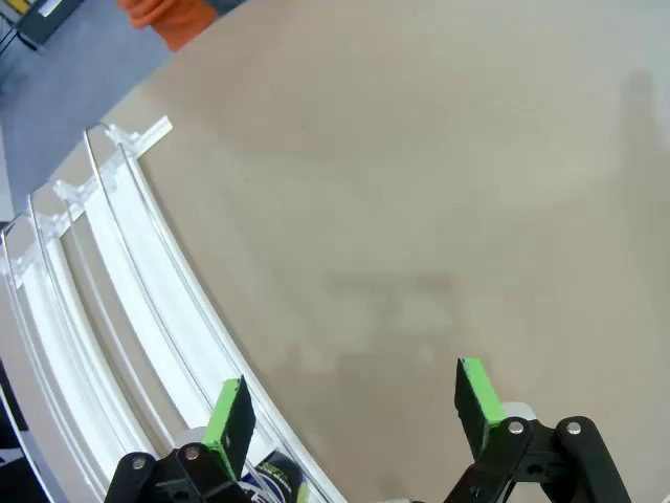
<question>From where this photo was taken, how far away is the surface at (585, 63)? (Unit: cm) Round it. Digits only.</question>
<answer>24</answer>
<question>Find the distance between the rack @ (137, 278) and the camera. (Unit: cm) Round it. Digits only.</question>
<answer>27</answer>
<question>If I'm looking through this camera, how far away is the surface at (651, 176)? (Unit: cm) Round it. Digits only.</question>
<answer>22</answer>
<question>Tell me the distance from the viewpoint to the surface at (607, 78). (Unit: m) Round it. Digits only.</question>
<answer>0.24</answer>
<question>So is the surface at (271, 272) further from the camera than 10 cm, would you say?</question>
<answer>yep</answer>
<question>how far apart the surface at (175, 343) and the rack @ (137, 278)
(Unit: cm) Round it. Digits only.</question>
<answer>6</answer>
